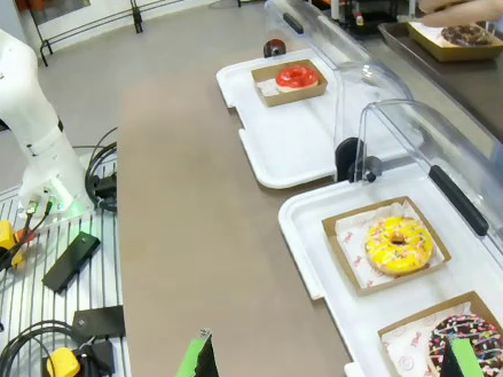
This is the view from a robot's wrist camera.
A grasp on the yellow donut @ (398, 243) requires a jaw opening of about 9 centimeters.
